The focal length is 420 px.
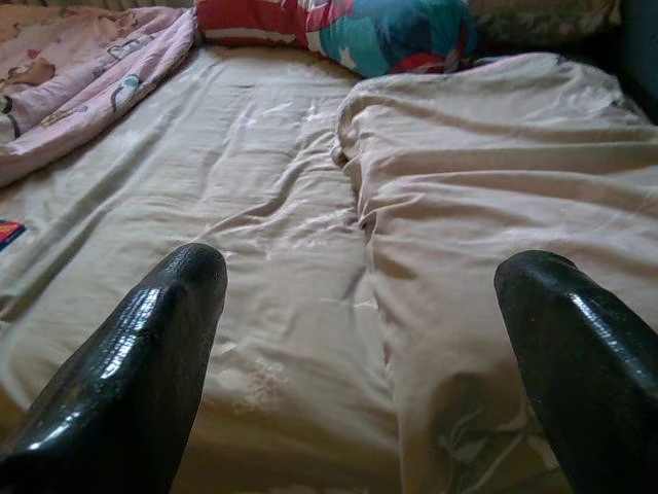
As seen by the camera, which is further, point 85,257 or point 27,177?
point 27,177

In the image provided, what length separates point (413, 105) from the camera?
609mm

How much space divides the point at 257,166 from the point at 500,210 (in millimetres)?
449

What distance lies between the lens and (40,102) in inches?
33.81

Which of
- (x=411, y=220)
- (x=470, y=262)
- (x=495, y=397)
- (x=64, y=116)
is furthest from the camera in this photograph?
(x=64, y=116)

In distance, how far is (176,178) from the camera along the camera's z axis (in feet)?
2.35

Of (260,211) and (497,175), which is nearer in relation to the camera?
(497,175)

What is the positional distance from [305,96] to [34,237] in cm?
57.7

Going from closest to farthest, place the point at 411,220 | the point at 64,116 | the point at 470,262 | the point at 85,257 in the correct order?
the point at 470,262 → the point at 411,220 → the point at 85,257 → the point at 64,116

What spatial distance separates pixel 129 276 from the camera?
1.795 ft

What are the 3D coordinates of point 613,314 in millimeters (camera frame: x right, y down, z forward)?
(46, 11, 69)

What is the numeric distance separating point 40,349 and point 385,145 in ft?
1.60

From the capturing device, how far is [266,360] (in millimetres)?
437

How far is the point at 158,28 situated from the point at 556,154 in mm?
1220

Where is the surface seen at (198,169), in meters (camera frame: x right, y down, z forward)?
(-0.243, -0.141, 0.736)

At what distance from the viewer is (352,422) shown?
1.309 feet

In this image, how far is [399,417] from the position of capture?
33.8 cm

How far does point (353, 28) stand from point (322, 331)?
66.4 centimetres

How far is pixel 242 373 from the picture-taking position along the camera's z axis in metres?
0.43

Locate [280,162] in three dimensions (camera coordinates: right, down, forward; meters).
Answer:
(-0.099, -0.154, 0.738)

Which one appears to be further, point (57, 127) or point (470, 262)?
point (57, 127)

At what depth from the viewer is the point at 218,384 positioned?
423 mm

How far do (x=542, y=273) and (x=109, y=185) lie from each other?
76.2cm
